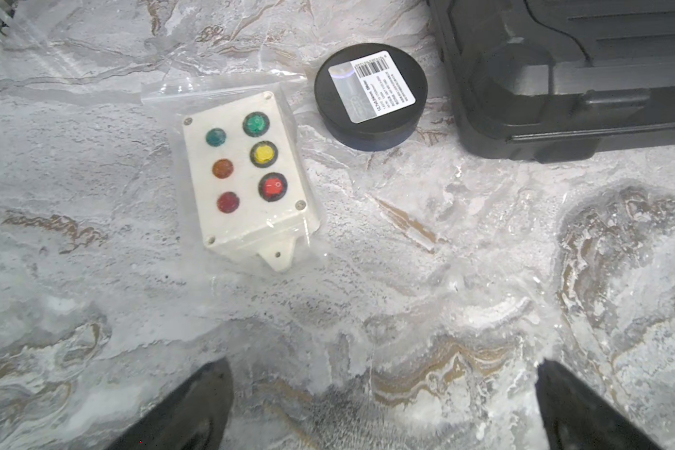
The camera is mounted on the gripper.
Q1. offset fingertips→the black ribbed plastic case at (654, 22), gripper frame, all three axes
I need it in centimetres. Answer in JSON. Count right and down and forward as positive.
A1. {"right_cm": 15.7, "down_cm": -8.7, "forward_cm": 14.8}

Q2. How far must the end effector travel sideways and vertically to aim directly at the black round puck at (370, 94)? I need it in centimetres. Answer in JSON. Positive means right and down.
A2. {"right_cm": -1.0, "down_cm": -4.4}

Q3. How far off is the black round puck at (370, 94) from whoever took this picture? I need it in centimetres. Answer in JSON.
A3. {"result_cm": 23.4}

